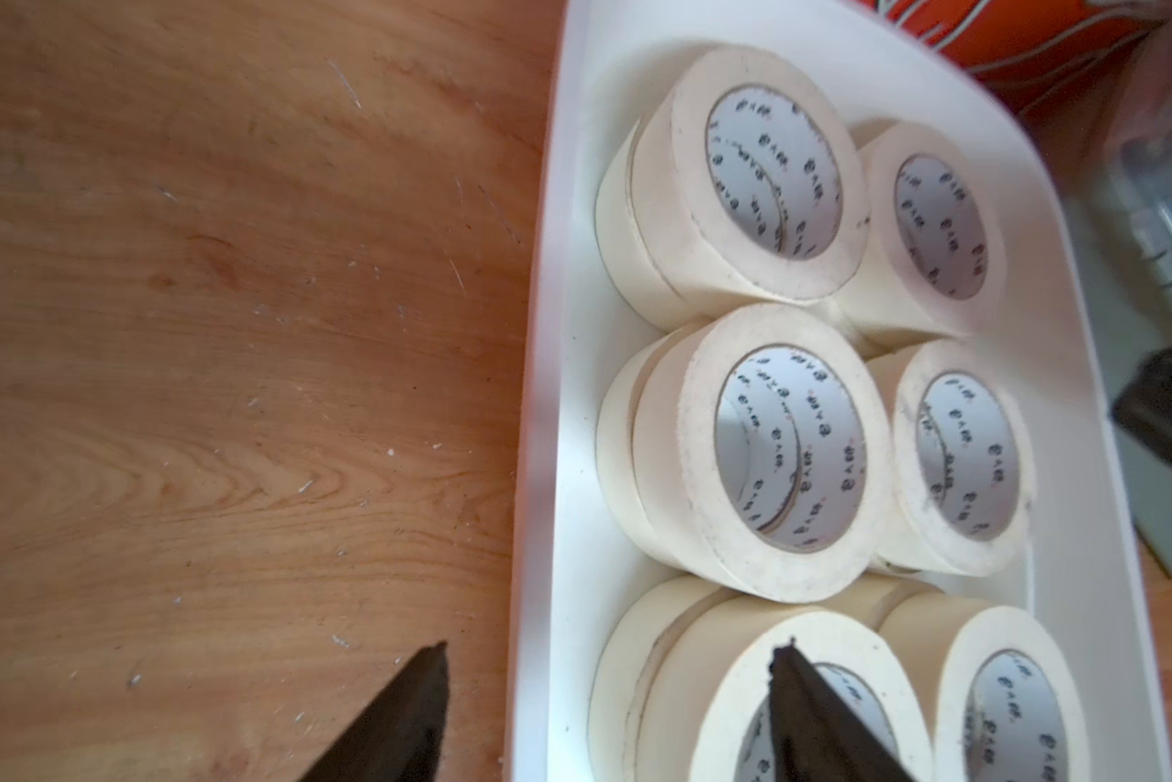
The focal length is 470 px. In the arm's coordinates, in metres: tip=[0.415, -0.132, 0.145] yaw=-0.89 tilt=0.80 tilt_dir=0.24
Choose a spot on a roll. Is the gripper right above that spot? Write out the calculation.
Roll: pixel (760, 431)
Spot straight below the gripper: (550, 634)
Error right in the picture ~ 0.128 m
Error up in the picture ~ 0.070 m
Picture right, in the arm's axes = (cos(yaw), sin(yaw)) = (cos(-0.89), sin(-0.89)) = (0.629, -0.777)
Picture up, in the arm's axes = (-sin(yaw), cos(yaw)) = (0.777, 0.629)
Move = error right * picture right + error up * picture up = 0.128 * (0.629, -0.777) + 0.070 * (0.777, 0.629) = (0.135, -0.055) m
Goal = tip + move = (0.415, -0.132) + (0.135, -0.055) = (0.550, -0.187) m
Distance to move = sqrt(0.135**2 + (-0.055)**2) = 0.146 m
Lined up (within 0.02 m)? 0.146 >= 0.02, so no
